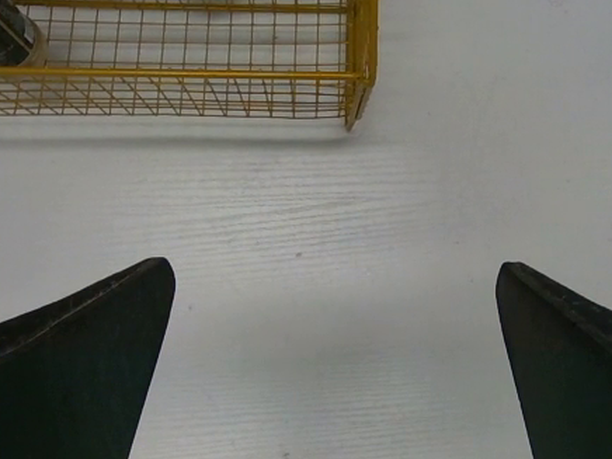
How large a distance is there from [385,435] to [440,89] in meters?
0.227

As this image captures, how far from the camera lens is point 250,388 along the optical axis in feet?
1.141

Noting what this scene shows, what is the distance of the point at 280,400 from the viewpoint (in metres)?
0.347

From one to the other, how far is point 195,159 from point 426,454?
23.7cm

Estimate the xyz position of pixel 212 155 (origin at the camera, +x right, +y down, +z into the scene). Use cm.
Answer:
(-5.9, -4.8, 35.8)

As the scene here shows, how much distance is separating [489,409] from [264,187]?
202 millimetres

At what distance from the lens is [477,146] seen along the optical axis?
1.163 feet

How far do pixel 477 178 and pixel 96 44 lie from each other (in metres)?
0.264

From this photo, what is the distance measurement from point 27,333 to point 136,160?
27.5 centimetres

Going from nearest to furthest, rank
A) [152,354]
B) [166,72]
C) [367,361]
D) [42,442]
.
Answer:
1. [42,442]
2. [152,354]
3. [166,72]
4. [367,361]

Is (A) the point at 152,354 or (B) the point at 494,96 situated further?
(B) the point at 494,96

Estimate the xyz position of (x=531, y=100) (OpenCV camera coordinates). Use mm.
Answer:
(152, -87, 356)

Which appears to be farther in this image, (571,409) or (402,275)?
(402,275)

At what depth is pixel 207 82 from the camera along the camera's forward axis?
360mm

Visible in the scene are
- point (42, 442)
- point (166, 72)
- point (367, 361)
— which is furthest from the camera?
point (367, 361)

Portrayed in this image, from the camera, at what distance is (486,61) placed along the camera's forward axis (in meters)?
0.358

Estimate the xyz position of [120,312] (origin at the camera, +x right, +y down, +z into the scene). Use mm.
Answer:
(-40, 18, 122)

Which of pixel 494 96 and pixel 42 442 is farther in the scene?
pixel 494 96

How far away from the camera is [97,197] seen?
0.357 m

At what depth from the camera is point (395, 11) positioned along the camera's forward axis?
0.362 meters

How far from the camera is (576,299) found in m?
0.108

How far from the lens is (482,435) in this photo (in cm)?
34.3

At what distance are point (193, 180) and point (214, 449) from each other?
0.550 feet
